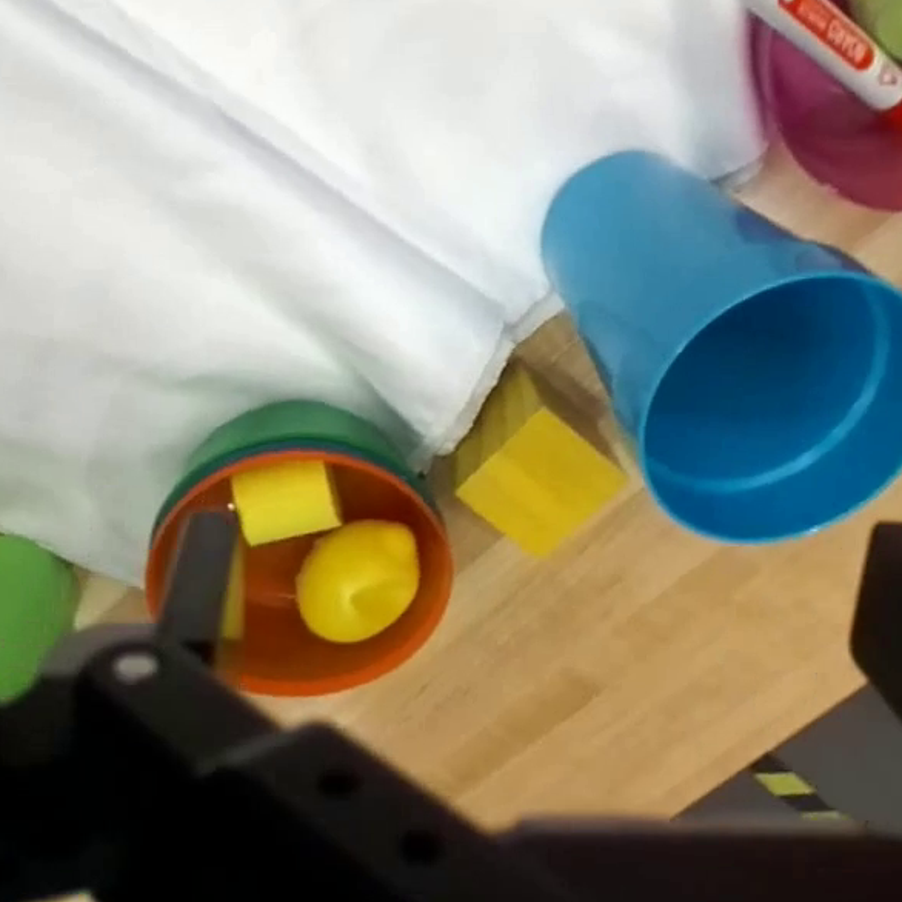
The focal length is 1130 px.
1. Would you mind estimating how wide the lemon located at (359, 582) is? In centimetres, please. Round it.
About 5 cm.
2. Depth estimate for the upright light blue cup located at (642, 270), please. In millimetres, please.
The depth is 348 mm.
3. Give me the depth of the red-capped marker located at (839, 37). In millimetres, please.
Depth: 365 mm.
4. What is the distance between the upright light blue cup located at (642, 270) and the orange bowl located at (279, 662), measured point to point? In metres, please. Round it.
Straight line: 0.24 m.
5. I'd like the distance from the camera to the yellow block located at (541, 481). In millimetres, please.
It's about 446 mm away.
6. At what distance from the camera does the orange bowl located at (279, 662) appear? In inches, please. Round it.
About 19 in.
